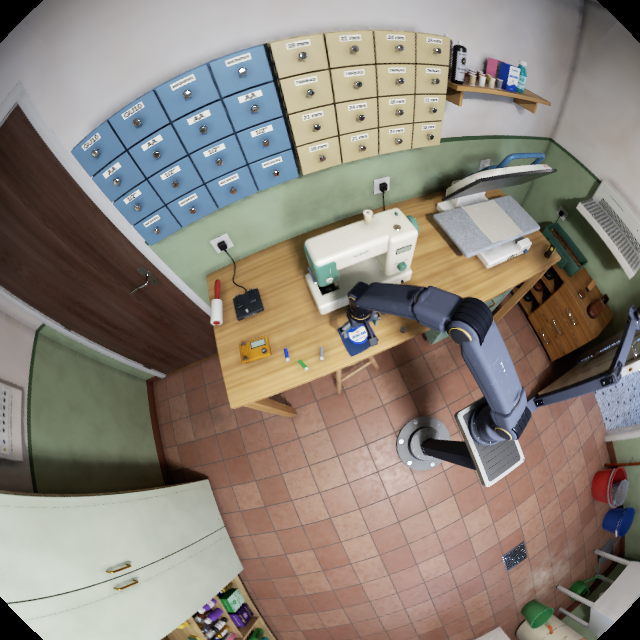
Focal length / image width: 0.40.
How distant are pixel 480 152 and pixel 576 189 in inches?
33.87

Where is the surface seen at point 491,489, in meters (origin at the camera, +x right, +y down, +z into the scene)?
(1.169, 1.156, 1.185)

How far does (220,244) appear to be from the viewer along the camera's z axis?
0.998m

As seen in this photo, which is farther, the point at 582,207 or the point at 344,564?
the point at 344,564

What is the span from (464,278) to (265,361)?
87.1cm

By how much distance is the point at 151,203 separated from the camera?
58.3 cm

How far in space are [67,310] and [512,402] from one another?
182.4 cm

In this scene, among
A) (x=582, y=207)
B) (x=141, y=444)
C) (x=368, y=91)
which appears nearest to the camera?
(x=368, y=91)

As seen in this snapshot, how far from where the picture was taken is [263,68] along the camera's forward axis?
0.384 m

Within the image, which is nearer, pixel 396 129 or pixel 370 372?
pixel 396 129

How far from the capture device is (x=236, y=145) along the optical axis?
0.552 meters

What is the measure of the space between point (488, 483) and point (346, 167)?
4.011 ft

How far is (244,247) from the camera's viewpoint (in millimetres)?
1105

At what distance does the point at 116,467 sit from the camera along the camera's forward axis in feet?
3.520

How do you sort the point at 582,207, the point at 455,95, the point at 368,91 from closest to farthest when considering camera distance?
1. the point at 368,91
2. the point at 455,95
3. the point at 582,207

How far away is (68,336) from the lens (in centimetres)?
100.1

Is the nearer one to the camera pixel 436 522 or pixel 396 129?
pixel 396 129

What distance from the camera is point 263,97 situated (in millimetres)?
456

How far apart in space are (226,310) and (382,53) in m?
1.093

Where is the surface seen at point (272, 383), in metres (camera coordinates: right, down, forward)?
(-0.170, 0.227, 0.882)

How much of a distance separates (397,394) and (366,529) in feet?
3.124

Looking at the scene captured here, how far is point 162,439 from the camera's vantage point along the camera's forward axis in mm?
1661

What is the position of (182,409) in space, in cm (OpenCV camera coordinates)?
(-110.2, 71.7, 175.2)
